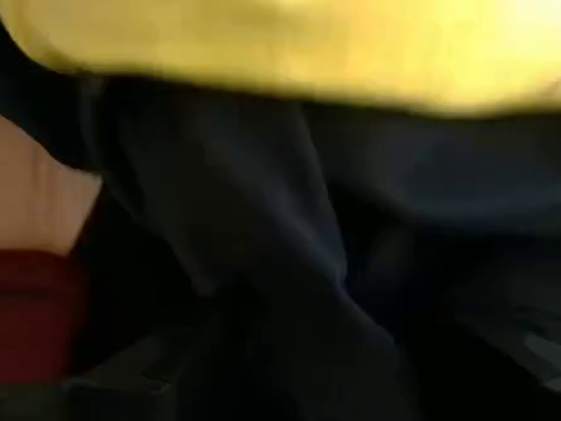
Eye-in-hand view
**Question:** The gripper should point straight at the yellow garment at pixel (460, 57). How far must it move in each in-plane direction?
a. left 29 mm, up 60 mm b. right 29 mm, up 60 mm c. right 29 mm, down 60 mm d. left 29 mm, down 60 mm
**Answer:** b

**Question:** How much reach is still needed along the approach axis to get level with the yellow garment at pixel (460, 57)?
**Answer:** 7 mm

